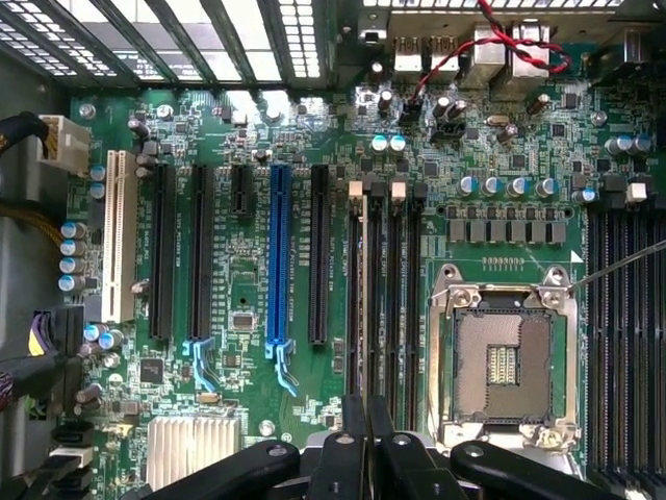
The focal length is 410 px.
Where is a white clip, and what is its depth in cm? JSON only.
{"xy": [356, 190], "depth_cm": 19.6}
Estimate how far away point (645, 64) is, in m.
0.192
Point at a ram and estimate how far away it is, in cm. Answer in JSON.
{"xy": [361, 311], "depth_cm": 21.1}
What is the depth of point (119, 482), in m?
0.212
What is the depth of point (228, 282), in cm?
21.5
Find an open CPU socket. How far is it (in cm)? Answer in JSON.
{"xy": [504, 359], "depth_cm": 21.0}
